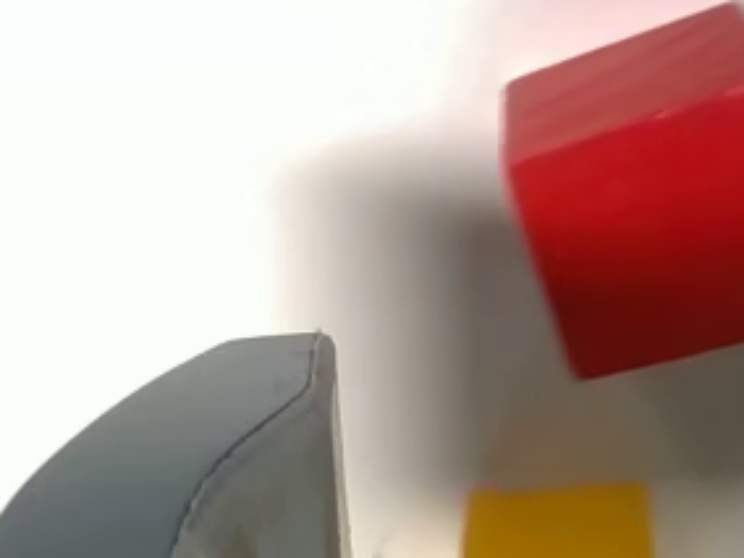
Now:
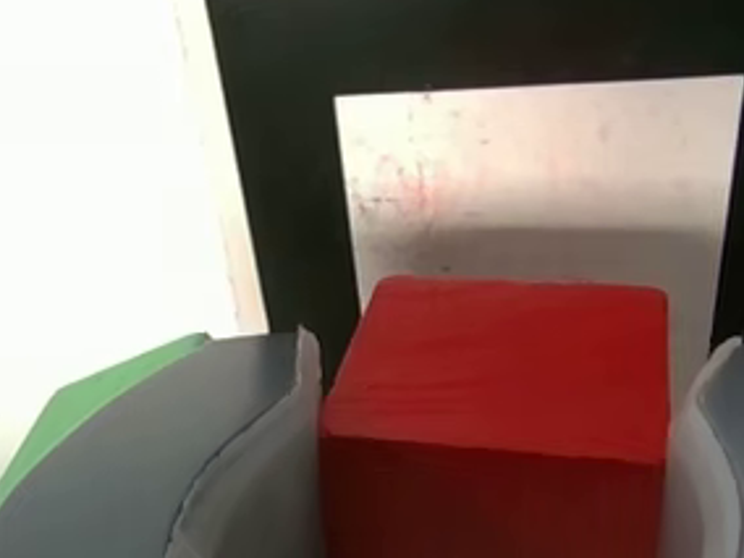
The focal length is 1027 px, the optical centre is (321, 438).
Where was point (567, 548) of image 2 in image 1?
out of view
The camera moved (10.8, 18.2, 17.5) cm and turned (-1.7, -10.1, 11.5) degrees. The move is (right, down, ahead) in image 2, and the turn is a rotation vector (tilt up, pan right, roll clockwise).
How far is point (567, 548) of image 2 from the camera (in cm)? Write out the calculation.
In image 1: out of view, so can't triangulate
Estimated depth ≈ 11.7 cm
